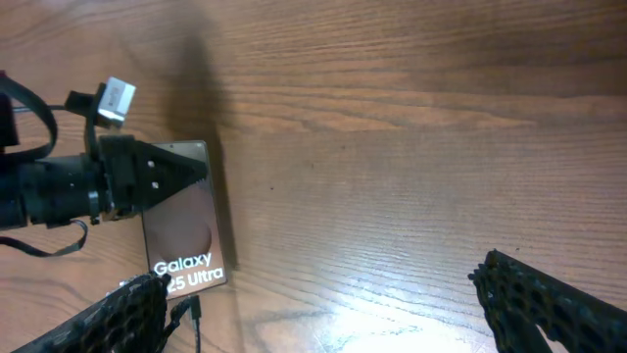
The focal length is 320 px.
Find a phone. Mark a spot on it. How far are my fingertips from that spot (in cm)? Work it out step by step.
Where the fingertips would meet: at (309, 292), depth ~ 9.5 cm
Phone: at (181, 233), depth ~ 33.7 cm
Forward = object depth - fingertip depth = 33.7 - 9.5 = 24.2 cm
Right of the fingertips ~ -13.7 cm
Down from the fingertips ~ 2.7 cm
Straight-line distance = sqrt(forward**2 + right**2 + down**2) = sqrt(24.2**2 + (-13.7)**2 + 2.7**2) = 27.9 cm
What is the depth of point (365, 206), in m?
0.306
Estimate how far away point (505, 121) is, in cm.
26.1
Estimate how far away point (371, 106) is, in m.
0.310
